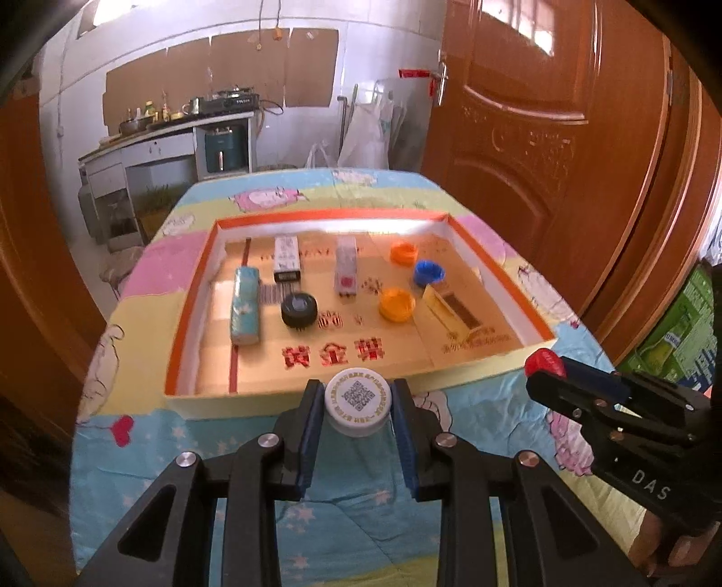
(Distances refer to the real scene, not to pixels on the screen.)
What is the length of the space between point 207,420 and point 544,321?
281 mm

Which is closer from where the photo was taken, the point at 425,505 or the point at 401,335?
the point at 425,505

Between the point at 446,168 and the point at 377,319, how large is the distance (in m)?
0.880

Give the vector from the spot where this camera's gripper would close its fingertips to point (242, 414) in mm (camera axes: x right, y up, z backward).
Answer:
(-73, -28, -26)

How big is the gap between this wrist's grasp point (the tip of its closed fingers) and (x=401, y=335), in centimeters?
10.1

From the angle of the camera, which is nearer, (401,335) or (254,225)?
(401,335)

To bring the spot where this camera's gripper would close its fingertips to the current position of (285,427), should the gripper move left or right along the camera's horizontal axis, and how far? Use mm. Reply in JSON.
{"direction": "left", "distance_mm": 25}

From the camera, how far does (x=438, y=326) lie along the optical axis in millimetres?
236

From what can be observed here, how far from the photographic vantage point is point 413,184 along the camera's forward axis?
1.776 ft

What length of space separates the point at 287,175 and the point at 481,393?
1.734 ft

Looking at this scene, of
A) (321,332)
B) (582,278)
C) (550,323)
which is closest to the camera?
(321,332)

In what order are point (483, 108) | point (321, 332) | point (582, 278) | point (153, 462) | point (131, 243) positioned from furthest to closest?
point (131, 243) > point (483, 108) > point (582, 278) > point (321, 332) > point (153, 462)

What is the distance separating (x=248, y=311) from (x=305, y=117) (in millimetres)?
1972

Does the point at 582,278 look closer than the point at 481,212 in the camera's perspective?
Yes

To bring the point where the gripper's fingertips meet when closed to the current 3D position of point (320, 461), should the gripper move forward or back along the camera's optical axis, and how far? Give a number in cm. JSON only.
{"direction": "forward", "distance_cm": 1.9}

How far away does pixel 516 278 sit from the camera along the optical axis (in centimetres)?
31.8

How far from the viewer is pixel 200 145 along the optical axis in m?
1.187

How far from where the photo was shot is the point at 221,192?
0.433m

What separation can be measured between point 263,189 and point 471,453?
50.5 centimetres

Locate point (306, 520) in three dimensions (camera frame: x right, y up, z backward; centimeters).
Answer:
(-2.9, -11.5, -12.2)

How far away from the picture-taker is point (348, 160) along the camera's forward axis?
135.9 cm

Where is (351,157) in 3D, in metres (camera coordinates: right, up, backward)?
(-0.037, 0.860, -1.333)

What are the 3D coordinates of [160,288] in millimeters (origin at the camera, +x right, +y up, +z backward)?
(-205, 28, -234)

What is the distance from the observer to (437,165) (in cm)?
90.3

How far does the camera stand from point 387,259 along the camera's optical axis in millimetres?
298

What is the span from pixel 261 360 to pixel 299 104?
2.036m

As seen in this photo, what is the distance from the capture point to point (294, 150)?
67.03 inches
